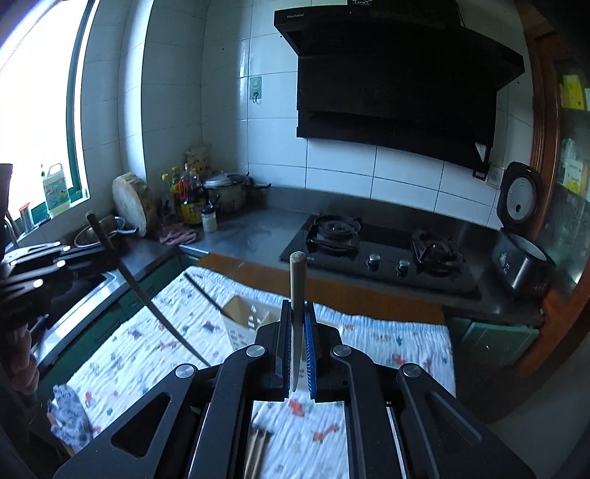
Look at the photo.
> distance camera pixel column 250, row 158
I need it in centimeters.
113.3
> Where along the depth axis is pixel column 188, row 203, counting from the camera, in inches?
36.3
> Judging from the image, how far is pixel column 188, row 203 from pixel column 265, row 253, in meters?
0.445
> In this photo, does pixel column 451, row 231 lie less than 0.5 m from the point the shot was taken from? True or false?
False.
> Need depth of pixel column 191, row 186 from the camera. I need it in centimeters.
92.3
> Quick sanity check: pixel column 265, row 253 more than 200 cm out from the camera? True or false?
False.
